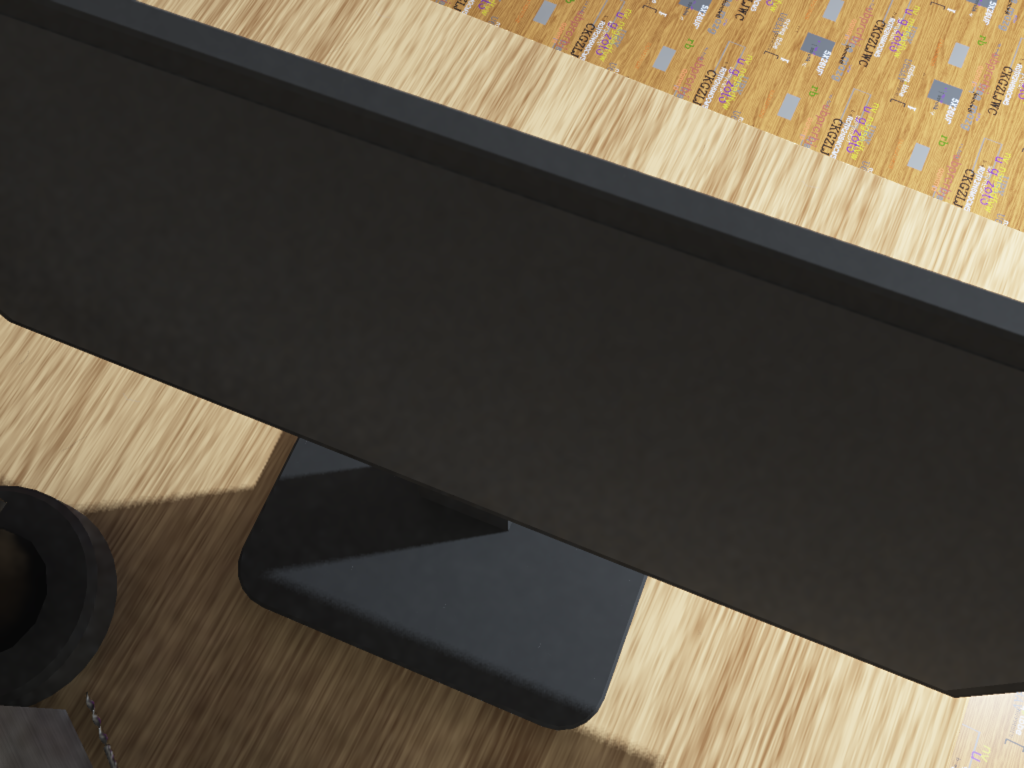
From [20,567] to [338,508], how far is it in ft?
0.541

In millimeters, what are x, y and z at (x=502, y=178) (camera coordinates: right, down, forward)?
(-2, -39, 183)

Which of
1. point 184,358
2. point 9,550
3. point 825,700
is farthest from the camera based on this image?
point 825,700

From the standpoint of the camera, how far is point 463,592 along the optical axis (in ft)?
1.760

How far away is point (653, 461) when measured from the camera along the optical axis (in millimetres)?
299

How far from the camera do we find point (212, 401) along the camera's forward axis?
490mm

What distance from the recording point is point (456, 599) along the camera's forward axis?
53.5 centimetres

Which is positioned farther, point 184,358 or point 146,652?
point 146,652

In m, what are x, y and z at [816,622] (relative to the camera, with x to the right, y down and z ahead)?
(0.131, 0.102, 0.411)

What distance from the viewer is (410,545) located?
546mm

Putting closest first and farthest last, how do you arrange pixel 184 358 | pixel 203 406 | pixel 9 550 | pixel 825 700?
1. pixel 184 358
2. pixel 9 550
3. pixel 825 700
4. pixel 203 406

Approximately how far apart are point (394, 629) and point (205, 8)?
1.520 ft

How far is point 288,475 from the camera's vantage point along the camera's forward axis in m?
0.560

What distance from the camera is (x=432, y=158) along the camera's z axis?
186mm

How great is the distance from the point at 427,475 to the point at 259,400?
0.085 m

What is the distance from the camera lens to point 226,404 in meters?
0.480

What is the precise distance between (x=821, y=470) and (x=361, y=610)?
0.342m

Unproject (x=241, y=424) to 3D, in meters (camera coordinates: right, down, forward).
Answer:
(-0.164, 0.025, 0.581)

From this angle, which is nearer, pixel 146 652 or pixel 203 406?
pixel 146 652

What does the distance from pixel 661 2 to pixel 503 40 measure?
3.071 ft

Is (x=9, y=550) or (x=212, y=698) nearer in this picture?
(x=9, y=550)

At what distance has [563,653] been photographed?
0.525 m

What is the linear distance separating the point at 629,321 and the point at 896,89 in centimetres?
142.3
